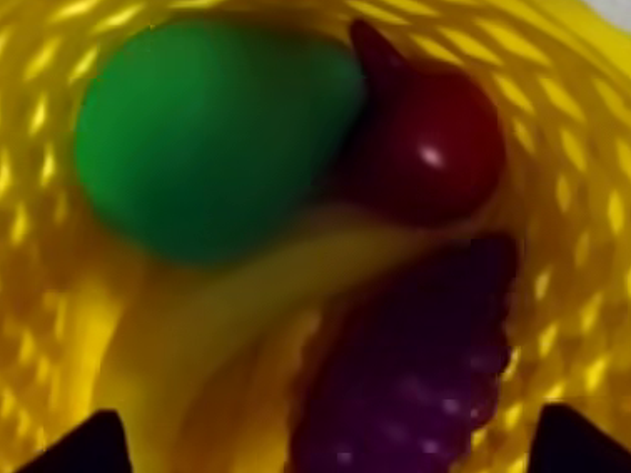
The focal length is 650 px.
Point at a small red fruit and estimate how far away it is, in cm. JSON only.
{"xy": [421, 169], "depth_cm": 17.0}
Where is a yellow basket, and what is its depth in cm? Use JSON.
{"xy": [12, 283], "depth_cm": 14.7}
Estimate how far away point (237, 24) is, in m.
0.14
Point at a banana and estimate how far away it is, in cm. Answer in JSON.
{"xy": [176, 341], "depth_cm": 18.8}
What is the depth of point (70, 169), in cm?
15.0
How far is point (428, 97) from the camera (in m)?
0.17
